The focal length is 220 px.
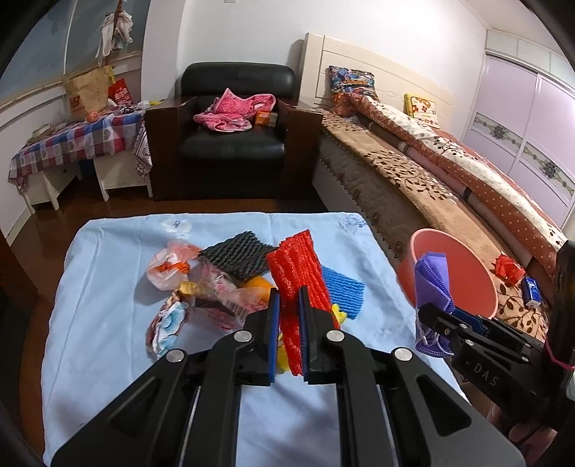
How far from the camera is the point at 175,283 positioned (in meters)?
0.225

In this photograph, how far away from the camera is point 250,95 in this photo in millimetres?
1258

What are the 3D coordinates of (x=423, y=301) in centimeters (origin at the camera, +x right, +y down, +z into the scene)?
(12.1, 5.8, 16.7)

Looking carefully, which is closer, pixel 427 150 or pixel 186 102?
pixel 427 150

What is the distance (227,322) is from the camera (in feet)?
0.661

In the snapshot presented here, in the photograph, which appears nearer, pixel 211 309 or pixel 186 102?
pixel 211 309

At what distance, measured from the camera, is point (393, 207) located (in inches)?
25.82

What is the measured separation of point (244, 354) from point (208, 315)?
156mm

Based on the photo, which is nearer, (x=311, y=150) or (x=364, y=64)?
(x=311, y=150)

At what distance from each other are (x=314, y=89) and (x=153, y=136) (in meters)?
1.170

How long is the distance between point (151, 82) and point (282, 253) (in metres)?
1.791

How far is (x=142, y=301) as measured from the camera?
0.222 metres

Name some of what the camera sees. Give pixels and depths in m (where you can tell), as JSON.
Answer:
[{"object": "red foam fruit net", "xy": [298, 273]}, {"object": "blue foam net", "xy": [341, 287]}, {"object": "table", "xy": [108, 287], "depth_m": 0.218}, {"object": "black foam net", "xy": [237, 255]}]

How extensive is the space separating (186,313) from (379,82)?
2.008 meters

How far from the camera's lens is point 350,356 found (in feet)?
0.214

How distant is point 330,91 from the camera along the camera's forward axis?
55.21 inches

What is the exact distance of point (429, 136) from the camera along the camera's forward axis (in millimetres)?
756

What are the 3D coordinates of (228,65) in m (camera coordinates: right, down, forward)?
(-0.413, -1.182, 1.149)
